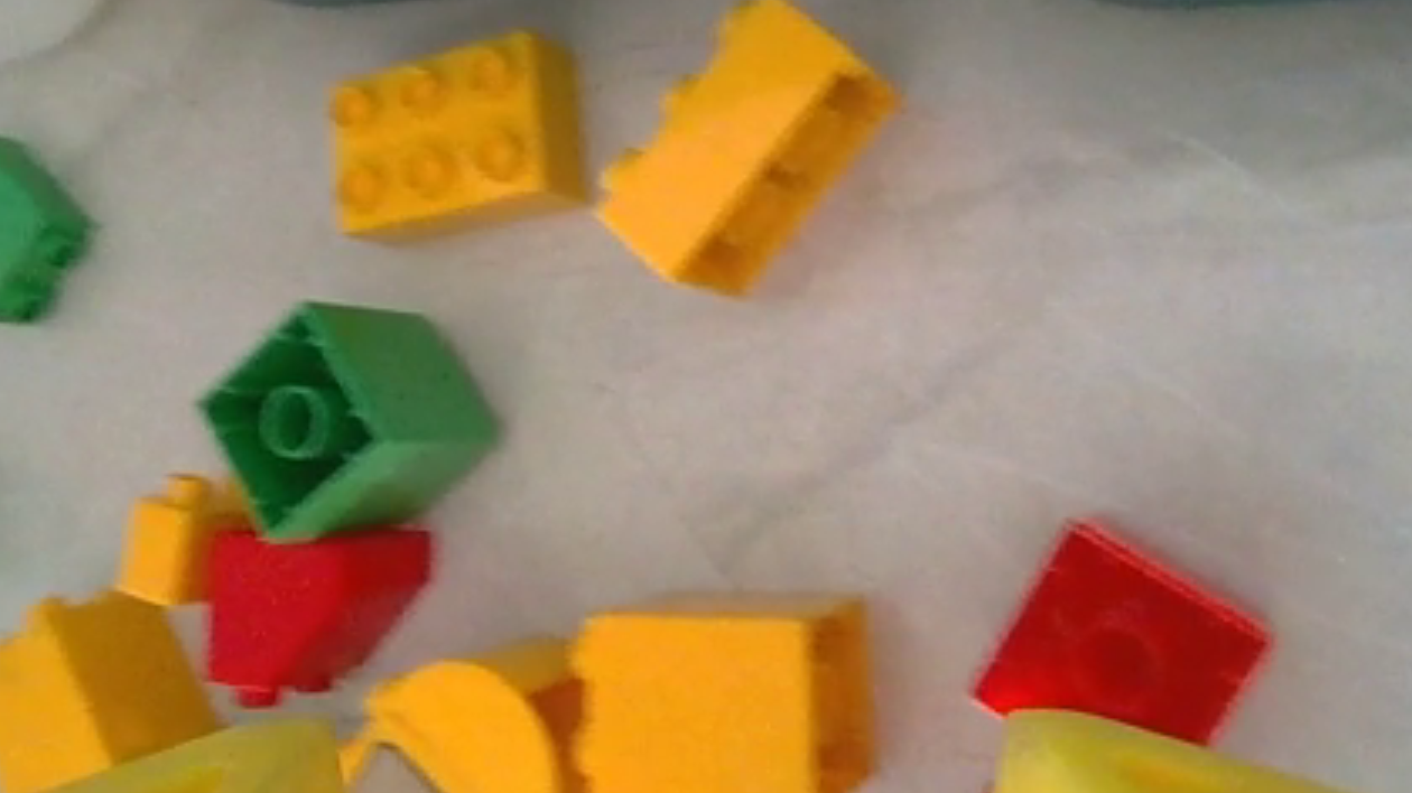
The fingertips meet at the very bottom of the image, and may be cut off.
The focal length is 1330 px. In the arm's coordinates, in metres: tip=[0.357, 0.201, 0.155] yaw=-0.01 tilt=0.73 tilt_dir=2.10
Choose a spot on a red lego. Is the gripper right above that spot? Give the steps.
Red lego: pixel (1117, 636)
Going straight down, the gripper lands at: (991, 624)
Gap right in the image: about 0.018 m
Gap up in the image: about -0.001 m
Image right, in the arm's axes = (cos(yaw), sin(yaw)) = (cos(-0.01), sin(-0.01)) = (1.000, -0.010)
Image up, in the arm's axes = (-sin(yaw), cos(yaw)) = (0.010, 1.000)
Move = gap right * image right + gap up * image up = 0.018 * (1.000, -0.010) + (-0.001) * (0.010, 1.000) = (0.018, -0.001) m
Target = tip + move = (0.357, 0.201) + (0.018, -0.001) = (0.375, 0.200) m
Distance to move = sqrt(0.018^2 + (-0.001)^2) = 0.018 m
Lined up (within 0.02 m)? 0.018 < 0.02, so yes
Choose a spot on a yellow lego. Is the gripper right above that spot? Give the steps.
Yellow lego: pixel (731, 703)
Going straight down, the gripper lands at: (991, 624)
Gap right in the image: about -0.039 m
Gap up in the image: about -0.012 m
Image right, in the arm's axes = (cos(yaw), sin(yaw)) = (cos(-0.01), sin(-0.01)) = (1.000, -0.010)
Image up, in the arm's axes = (-sin(yaw), cos(yaw)) = (0.010, 1.000)
Move = gap right * image right + gap up * image up = -0.039 * (1.000, -0.010) + (-0.012) * (0.010, 1.000) = (-0.039, -0.012) m
Target = tip + move = (0.357, 0.201) + (-0.039, -0.012) = (0.318, 0.189) m
Distance to move = sqrt((-0.039)^2 + (-0.012)^2) = 0.041 m
Lined up (within 0.02 m)? 0.041 >= 0.02, so no
